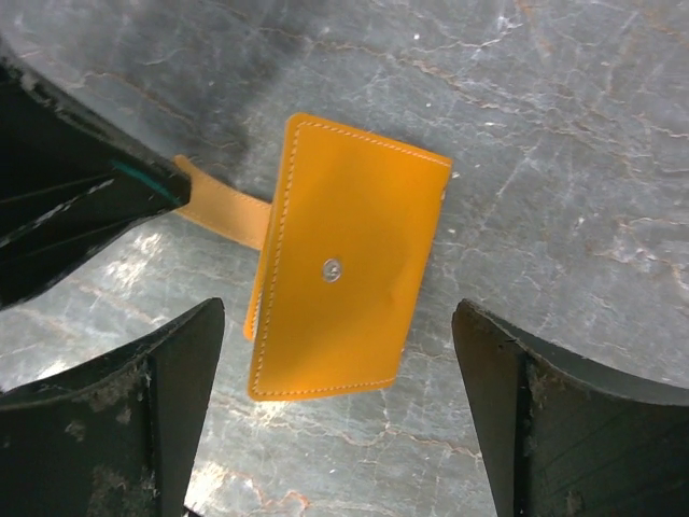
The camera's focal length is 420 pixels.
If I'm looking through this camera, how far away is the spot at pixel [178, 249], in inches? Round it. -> Approximately 8 inches.
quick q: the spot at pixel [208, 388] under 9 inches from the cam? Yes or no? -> Yes
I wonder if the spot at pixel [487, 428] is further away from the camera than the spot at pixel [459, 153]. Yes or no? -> No
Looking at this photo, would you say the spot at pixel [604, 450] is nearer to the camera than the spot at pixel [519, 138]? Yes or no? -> Yes
